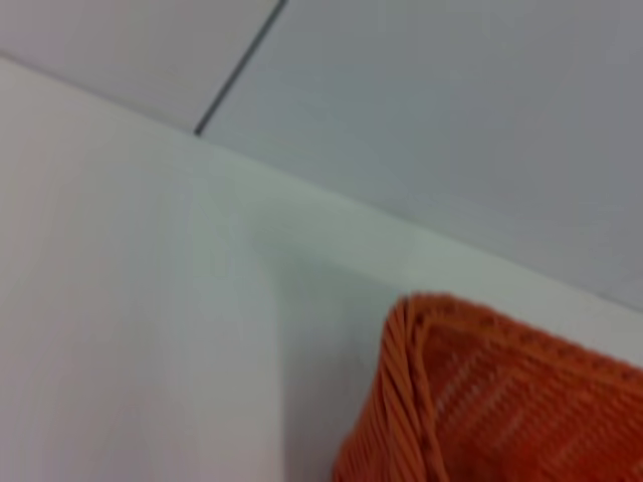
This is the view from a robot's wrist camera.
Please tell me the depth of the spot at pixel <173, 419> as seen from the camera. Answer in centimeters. 25 cm.
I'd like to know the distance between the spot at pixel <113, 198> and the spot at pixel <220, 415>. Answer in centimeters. 11 cm.
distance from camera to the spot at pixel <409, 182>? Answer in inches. 16 in.
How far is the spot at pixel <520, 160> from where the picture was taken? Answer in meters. 0.40 m.
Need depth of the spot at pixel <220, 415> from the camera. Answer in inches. 10 in.
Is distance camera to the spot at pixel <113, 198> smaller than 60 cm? Yep.
